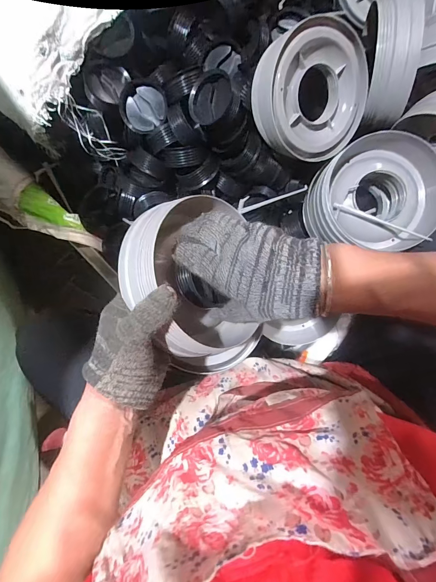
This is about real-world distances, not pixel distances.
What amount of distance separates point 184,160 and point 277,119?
15.2 centimetres

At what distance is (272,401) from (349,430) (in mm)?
78

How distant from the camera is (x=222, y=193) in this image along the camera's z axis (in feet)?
1.817

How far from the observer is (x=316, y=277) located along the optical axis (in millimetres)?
266

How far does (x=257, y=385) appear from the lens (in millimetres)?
402

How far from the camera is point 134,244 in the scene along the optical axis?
0.294 meters

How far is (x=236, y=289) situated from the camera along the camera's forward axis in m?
0.267

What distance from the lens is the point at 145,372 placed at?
0.921ft

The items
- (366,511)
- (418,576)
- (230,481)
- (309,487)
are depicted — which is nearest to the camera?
(418,576)

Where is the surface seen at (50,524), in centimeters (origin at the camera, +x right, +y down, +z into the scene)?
(-13.3, 18.6, 26.6)

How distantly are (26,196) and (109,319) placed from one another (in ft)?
1.307

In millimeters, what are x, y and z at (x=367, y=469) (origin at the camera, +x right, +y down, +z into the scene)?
(94, 113, 211)

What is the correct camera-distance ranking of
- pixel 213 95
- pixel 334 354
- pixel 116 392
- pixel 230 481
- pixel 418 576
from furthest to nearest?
1. pixel 334 354
2. pixel 213 95
3. pixel 116 392
4. pixel 230 481
5. pixel 418 576

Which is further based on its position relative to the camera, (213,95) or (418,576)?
(213,95)

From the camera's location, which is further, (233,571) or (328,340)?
(328,340)

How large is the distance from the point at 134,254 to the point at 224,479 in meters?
0.191

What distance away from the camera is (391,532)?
0.552 ft

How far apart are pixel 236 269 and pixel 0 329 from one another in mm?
480

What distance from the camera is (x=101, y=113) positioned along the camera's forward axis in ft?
1.687

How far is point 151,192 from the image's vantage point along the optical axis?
538 mm

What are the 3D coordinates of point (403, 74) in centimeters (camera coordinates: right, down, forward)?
(23.1, -26.9, 41.6)

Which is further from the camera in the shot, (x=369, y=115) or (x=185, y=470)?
(x=369, y=115)

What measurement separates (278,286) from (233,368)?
0.635 ft
